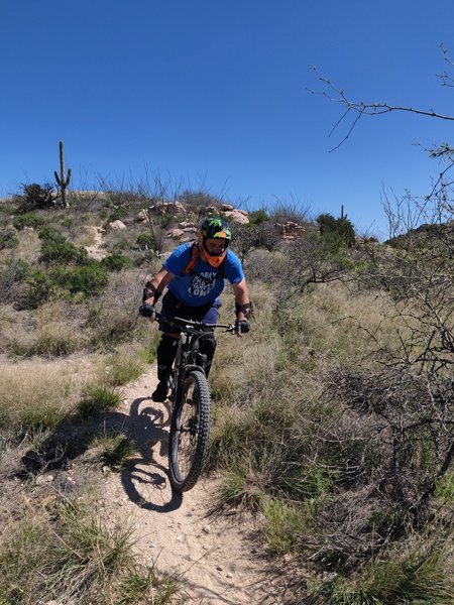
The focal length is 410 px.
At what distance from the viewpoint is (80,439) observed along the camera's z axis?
147 inches

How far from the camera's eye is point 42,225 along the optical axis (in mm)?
17516

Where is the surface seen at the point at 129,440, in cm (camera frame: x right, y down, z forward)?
(-90, 127, 378)

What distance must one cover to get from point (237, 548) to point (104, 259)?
353 inches

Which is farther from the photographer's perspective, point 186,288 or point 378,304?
point 378,304

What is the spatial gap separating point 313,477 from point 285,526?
51 centimetres

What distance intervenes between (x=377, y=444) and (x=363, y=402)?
1.12 ft

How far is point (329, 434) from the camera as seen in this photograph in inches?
133

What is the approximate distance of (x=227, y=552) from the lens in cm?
274

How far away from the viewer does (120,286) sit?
8.21m

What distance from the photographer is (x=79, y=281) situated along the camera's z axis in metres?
8.04

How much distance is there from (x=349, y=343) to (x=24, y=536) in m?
4.49

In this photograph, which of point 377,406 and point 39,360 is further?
point 39,360

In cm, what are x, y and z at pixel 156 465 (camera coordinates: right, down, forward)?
(-62, 144, 361)

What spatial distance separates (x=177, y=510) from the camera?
3109 millimetres

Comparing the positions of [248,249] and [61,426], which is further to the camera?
[248,249]

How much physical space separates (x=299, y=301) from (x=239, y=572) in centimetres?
568

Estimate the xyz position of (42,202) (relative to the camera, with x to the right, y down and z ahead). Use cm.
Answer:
(-1074, -585, 2388)

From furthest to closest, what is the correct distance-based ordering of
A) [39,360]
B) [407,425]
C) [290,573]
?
[39,360], [407,425], [290,573]

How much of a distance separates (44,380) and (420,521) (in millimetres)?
3620

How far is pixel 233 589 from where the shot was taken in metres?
2.45

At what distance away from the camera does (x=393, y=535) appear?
2535 millimetres

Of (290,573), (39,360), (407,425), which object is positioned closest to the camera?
(290,573)
